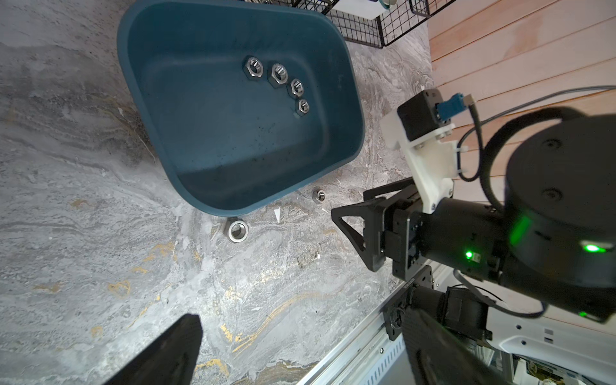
Query: Estimate how far pixel <531, 45> lies from pixel <318, 34> in the physical scene. Answer in cm. Format: JSON
Result: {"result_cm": 53.7}
Query: From the camera, how far is pixel <243, 228>, in cm? Format: JSON
Result: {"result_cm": 24.8}
Query: Depth check: which is nearer the camera, pixel <58, 21> or pixel <531, 45>? Format: JSON
Result: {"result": "pixel <58, 21>"}
Query: What distance is pixel <74, 192> from the camera at, in cm? Format: JSON
Result: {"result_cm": 17.1}
Query: camera to pixel <318, 34> distance pls
Answer in cm. Format: JSON
Result: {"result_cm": 25.5}
Query: Report the depth value at pixel <120, 89>. Answer in cm. Format: JSON
Result: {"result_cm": 18.9}
